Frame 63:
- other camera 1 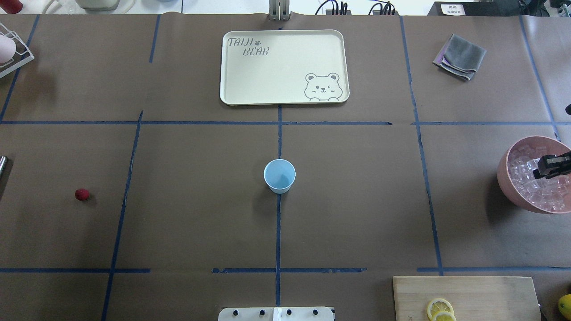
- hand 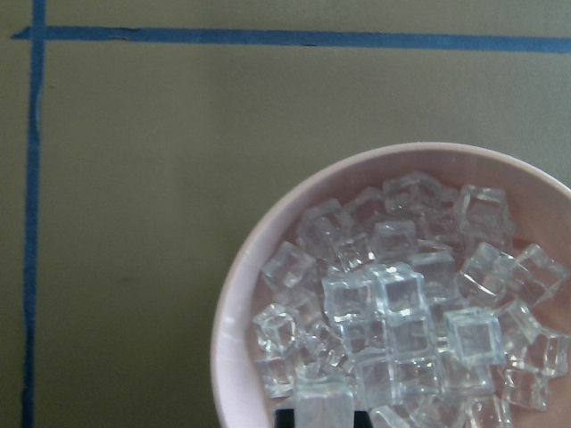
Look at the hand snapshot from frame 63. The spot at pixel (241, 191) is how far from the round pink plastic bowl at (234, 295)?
10.5 cm
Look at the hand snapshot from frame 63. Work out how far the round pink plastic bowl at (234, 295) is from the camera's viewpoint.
19.9 cm
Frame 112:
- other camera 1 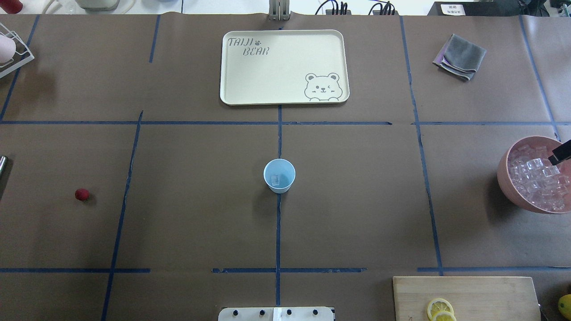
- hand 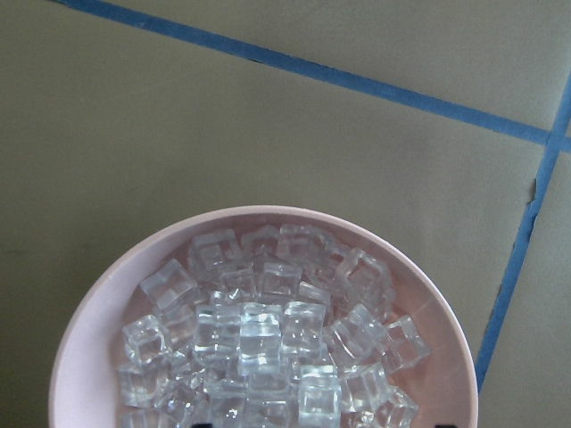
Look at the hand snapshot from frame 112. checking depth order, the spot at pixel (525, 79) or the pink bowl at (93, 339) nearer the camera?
the pink bowl at (93, 339)
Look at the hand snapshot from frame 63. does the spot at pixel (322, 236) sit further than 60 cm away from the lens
no
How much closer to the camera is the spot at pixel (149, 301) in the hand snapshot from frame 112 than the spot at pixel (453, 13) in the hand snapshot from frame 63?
4.3 cm
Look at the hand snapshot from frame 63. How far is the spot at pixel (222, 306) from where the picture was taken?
18.9 cm
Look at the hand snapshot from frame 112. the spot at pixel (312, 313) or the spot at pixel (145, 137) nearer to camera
the spot at pixel (312, 313)
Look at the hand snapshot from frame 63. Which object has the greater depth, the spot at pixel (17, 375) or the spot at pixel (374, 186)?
the spot at pixel (17, 375)
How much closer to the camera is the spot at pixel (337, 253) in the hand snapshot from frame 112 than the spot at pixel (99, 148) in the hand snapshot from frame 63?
6.0 cm
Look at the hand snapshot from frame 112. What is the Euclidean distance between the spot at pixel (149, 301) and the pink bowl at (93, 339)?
3.5 cm
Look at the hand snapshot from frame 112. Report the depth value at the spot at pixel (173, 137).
27.8 cm
